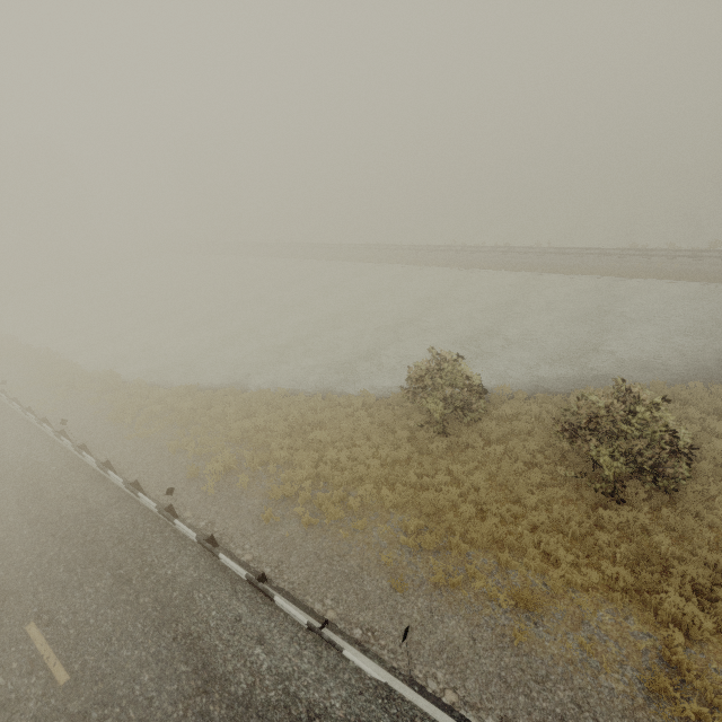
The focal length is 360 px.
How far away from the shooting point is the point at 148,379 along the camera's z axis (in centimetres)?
2103

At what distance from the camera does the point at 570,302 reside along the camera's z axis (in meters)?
23.3

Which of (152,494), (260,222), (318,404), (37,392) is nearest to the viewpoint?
(152,494)

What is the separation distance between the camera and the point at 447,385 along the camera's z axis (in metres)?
12.5

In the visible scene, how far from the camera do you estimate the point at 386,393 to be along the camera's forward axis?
1678cm

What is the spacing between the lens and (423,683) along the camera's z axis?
728 centimetres

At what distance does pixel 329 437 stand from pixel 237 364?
999cm

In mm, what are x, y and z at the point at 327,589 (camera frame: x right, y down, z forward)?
(-843, 5784, 9141)

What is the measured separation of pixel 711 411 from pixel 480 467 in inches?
338

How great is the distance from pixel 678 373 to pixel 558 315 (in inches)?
297

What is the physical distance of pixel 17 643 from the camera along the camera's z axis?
8656 mm

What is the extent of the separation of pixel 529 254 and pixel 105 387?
3199 cm

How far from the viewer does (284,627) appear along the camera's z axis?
8.33 metres

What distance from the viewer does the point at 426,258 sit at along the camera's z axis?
3428 centimetres

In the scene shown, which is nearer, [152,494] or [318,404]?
[152,494]

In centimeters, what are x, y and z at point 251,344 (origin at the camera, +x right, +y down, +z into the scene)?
(-734, -109, 2409)

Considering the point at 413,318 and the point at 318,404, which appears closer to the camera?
the point at 318,404

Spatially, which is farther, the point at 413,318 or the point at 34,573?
the point at 413,318

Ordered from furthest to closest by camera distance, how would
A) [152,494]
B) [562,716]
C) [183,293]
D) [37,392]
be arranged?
[183,293] > [37,392] > [152,494] > [562,716]

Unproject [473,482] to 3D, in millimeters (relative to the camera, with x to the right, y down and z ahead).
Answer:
(3544, 3829, 11398)
